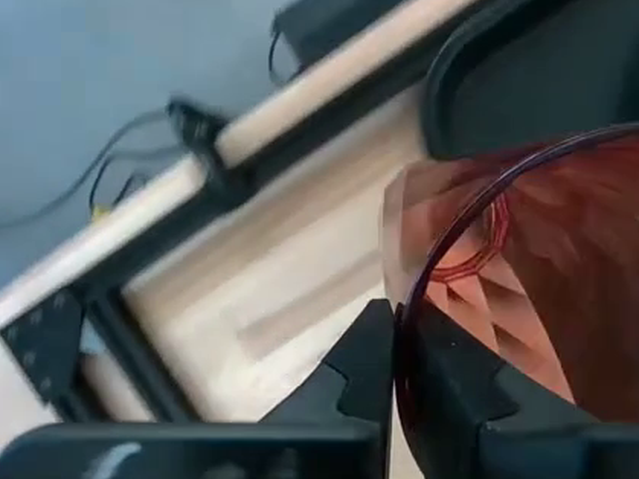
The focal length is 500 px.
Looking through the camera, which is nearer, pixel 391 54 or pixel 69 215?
pixel 391 54

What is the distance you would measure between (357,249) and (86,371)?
0.20m

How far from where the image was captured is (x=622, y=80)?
0.961 ft

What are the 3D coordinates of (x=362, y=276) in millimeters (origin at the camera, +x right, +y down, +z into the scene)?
(29, 25, 325)

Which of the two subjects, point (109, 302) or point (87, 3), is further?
point (87, 3)

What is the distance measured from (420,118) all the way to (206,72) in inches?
40.37

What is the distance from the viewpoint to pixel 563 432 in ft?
0.13

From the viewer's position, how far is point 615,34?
0.29 m

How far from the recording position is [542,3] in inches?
11.25

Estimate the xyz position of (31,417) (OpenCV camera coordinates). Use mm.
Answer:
(-194, 120, 347)

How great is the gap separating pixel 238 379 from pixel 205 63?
1034mm

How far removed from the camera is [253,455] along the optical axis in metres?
0.04

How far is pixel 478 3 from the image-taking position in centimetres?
28.8

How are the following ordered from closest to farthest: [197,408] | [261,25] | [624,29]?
[624,29] → [197,408] → [261,25]

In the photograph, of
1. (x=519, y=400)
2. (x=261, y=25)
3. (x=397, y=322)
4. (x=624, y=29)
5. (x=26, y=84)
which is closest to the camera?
(x=519, y=400)

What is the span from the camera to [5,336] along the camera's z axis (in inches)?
13.23

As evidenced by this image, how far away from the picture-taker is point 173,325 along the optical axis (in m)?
0.34

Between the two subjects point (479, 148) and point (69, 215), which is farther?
point (69, 215)

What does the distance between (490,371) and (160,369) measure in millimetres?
303

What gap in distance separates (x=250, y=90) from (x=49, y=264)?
3.013ft

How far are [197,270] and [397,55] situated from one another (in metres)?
0.19

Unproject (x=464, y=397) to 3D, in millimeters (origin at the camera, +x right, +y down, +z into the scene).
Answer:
(19, 21, 64)

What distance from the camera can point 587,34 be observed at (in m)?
0.29
